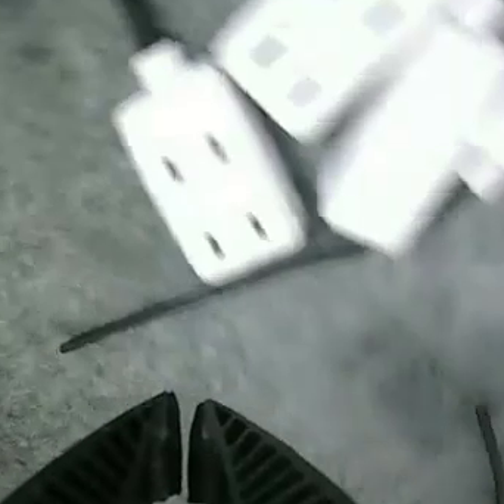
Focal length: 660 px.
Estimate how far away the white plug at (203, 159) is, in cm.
16.8
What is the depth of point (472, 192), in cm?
17.5
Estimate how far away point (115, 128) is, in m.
0.176
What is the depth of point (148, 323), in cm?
20.5
